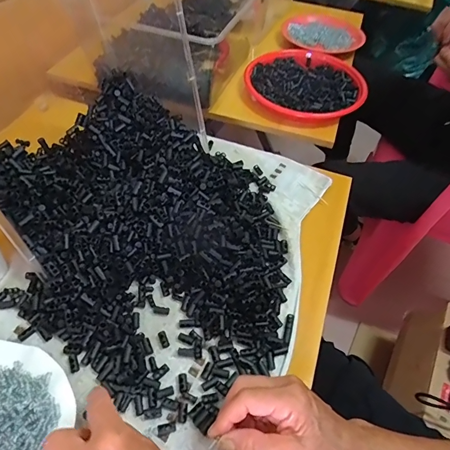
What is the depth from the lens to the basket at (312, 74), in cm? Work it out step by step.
Edges: (244, 78), (367, 94)
Physical size across the line of sight ≈ 25.4 cm
Size in pixels = sqrt((367 - 244)^2 + (94 - 78)^2) = 124 px
Focal length ≈ 370 px
Distance = focal length * physical size / size in pixels = 370 * 25.4 / 124 = 75.8 cm
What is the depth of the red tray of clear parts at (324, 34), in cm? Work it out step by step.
Edges: (282, 26), (365, 43)
Physical size across the line of sight ≈ 20.7 cm
Size in pixels = sqrt((365 - 282)^2 + (43 - 26)^2) = 85 px
Distance = focal length * physical size / size in pixels = 370 * 20.7 / 85 = 90.1 cm
